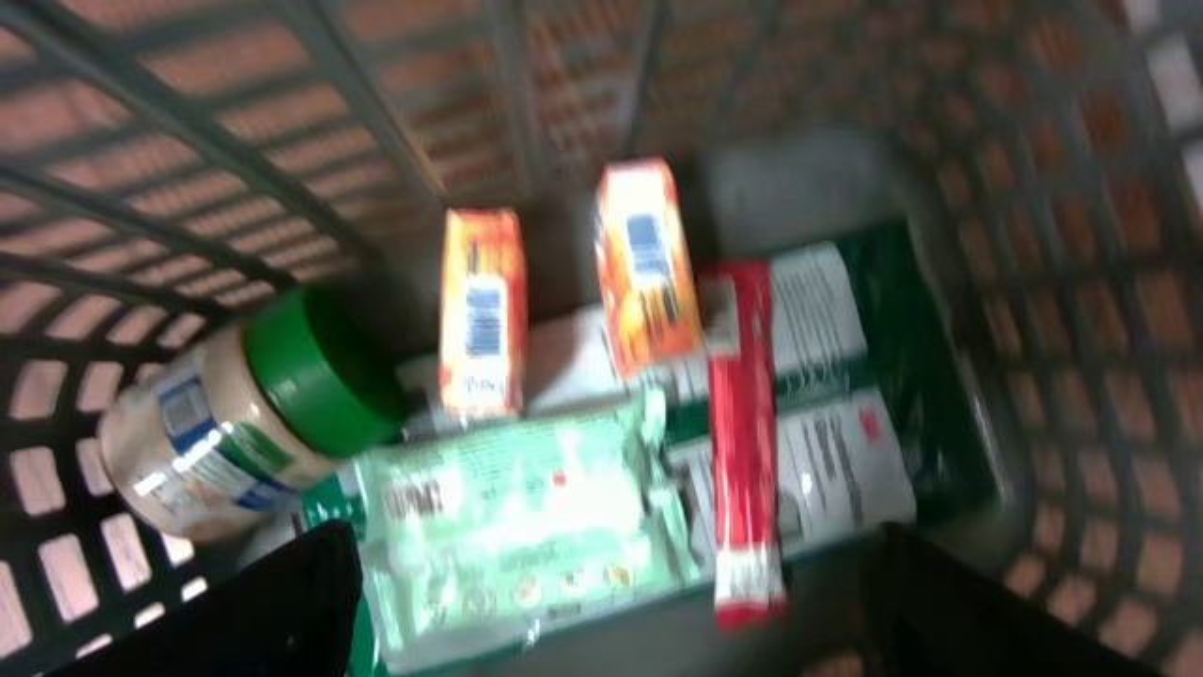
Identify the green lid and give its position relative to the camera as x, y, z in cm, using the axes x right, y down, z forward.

(-9.4, 1.2, 20.3)

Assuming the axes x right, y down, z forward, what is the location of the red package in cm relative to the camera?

(5.8, -2.2, 27.0)

